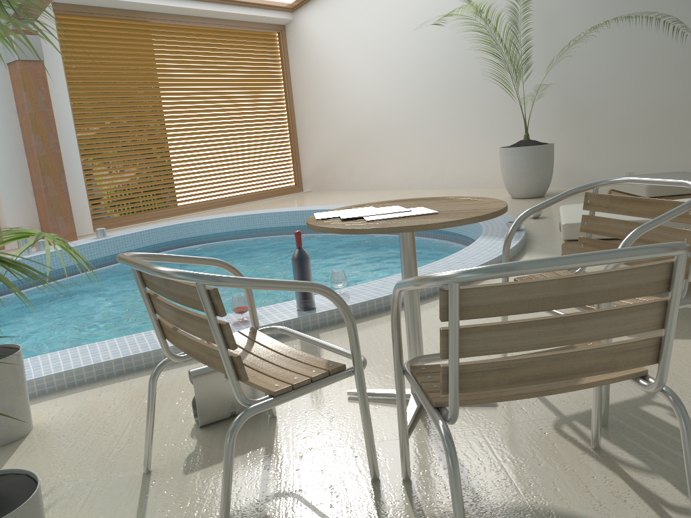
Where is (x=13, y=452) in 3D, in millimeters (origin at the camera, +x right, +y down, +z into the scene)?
(-1197, 696, 2155)

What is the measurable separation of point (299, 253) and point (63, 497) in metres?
1.70

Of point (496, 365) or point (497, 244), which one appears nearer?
point (496, 365)

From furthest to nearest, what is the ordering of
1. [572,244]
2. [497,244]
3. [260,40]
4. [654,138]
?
[260,40] > [654,138] > [497,244] > [572,244]

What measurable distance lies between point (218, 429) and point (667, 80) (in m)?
7.09

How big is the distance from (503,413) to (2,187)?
702 centimetres

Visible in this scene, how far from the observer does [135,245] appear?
7.31 meters

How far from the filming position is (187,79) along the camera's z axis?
31.3 ft

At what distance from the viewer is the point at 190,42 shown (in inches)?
376

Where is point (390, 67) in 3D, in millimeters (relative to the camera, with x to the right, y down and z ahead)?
(715, -3059, 9535)

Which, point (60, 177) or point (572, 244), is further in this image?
point (60, 177)

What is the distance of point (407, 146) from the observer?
9.65 metres

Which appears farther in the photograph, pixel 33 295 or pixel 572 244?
pixel 33 295

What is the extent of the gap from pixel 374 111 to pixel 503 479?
28.8ft

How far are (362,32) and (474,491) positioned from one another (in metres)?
9.16

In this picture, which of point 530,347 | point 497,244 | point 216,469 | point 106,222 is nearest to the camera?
point 530,347

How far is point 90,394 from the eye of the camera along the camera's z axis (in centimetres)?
261

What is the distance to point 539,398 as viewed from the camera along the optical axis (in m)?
2.17

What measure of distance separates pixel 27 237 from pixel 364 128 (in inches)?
322

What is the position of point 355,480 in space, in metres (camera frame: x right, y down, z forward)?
(0.03, 0.66, 1.77)

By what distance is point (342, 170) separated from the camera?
34.9 feet

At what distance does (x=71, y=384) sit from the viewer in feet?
8.92

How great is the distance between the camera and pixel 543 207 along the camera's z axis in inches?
95.2
